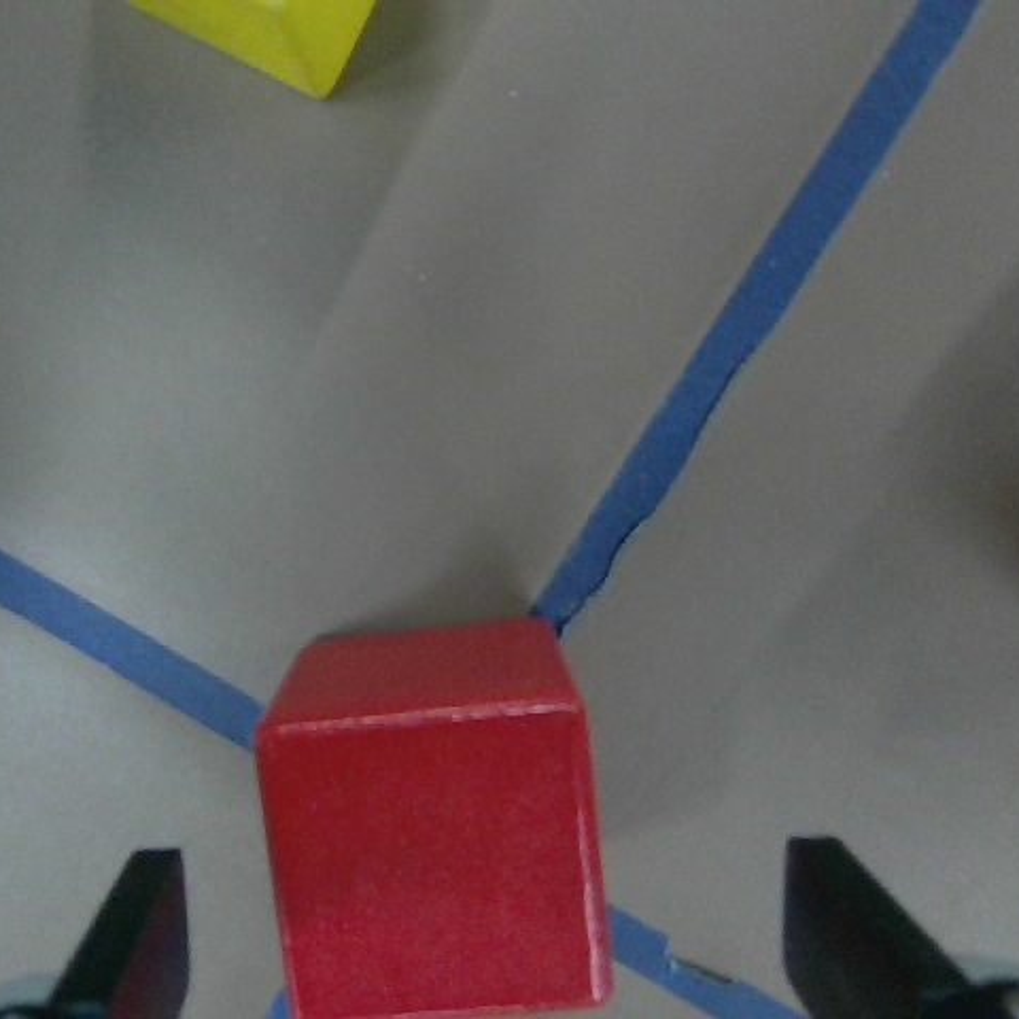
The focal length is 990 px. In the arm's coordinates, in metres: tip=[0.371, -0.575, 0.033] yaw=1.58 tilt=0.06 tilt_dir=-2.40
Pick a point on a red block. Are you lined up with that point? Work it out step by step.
Red block: at (427, 784)
Going straight down, the gripper lands at: (478, 865)
Error right in the picture ≈ -0.007 m
Error up in the picture ≈ 0.019 m
Picture right, in the arm's axes = (cos(yaw), sin(yaw)) = (cos(1.58), sin(1.58)) = (-0.009, 1.000)
Picture up, in the arm's axes = (-sin(yaw), cos(yaw)) = (-1.000, -0.009)
Move = error right × picture right + error up × picture up = -0.007 × (-0.009, 1.000) + 0.019 × (-1.000, -0.009) = (-0.019, -0.007) m
New position = tip + move = (0.371, -0.575) + (-0.019, -0.007) = (0.352, -0.582) m
Length of the move = √((-0.019)² + (-0.007)²) = 0.02025 m
Lined up (within 0.02 m)? 0.02025 ≥ 0.02, so no
